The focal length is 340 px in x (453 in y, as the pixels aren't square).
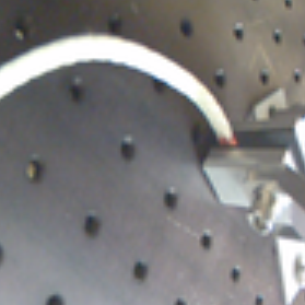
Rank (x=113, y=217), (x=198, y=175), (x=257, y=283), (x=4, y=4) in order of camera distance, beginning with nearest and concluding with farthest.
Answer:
(x=4, y=4) → (x=113, y=217) → (x=198, y=175) → (x=257, y=283)

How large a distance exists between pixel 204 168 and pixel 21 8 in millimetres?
85

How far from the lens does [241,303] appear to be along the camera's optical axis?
0.159 meters

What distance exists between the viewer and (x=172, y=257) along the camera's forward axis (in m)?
0.135

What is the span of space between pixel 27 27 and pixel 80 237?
56 millimetres

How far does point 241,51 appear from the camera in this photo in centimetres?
16.4

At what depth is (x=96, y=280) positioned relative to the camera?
0.381 ft

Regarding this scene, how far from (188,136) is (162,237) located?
33 mm

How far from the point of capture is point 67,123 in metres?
0.112

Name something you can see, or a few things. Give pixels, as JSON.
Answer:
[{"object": "cable", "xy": [76, 51]}]

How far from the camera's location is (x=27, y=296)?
0.102 metres

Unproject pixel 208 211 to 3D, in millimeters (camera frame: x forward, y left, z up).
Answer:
(147, -24, -19)

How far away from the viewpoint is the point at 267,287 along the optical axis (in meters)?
0.172

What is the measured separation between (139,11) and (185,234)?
0.229 feet

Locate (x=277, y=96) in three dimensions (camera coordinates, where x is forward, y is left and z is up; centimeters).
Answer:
(17.5, -6.6, 2.2)

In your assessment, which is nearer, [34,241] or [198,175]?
[34,241]

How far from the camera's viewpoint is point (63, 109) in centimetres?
11.1
